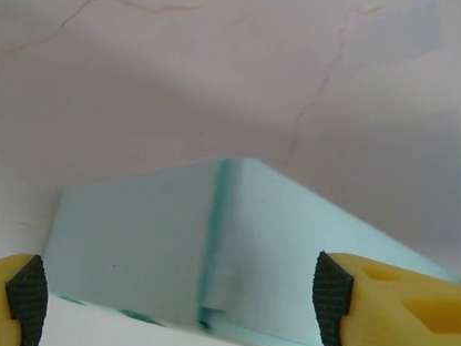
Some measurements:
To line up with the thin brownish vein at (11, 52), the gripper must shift left.
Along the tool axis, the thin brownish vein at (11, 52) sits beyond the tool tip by 11 cm.
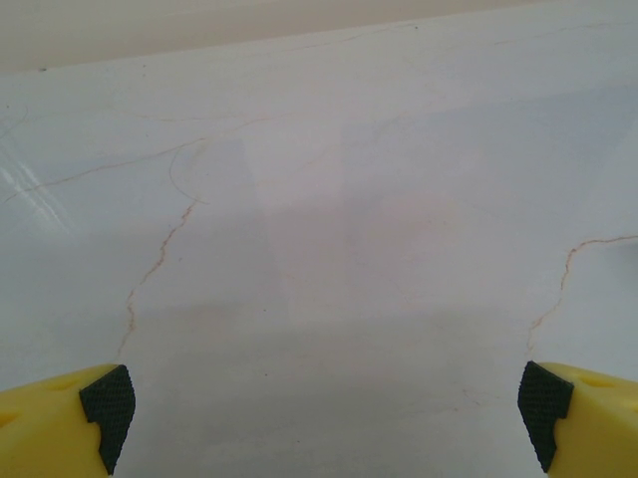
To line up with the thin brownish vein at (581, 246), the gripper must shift right.
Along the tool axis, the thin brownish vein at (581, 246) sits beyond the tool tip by 11 cm.
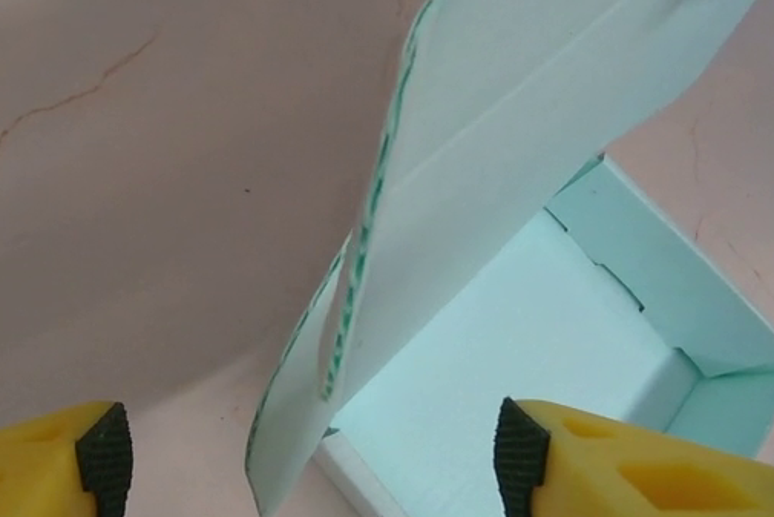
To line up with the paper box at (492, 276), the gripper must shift right.
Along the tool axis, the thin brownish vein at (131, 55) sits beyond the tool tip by 17 cm.
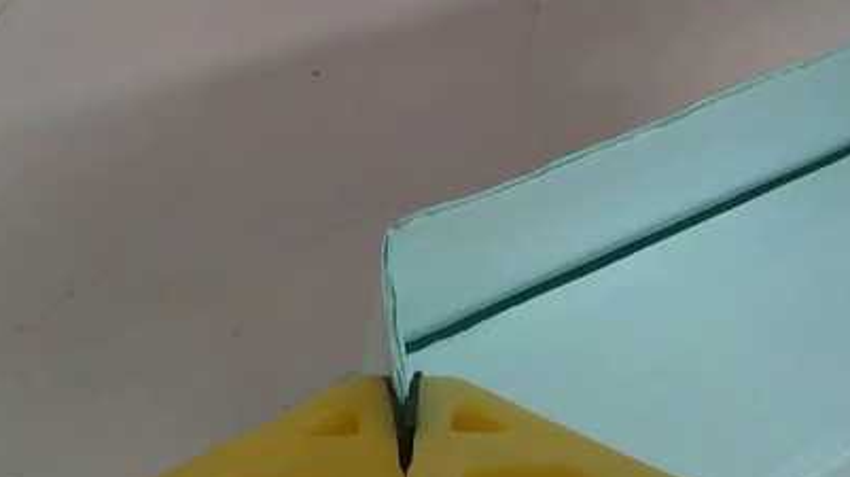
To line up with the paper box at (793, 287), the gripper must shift right.
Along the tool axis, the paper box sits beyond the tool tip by 4 cm.
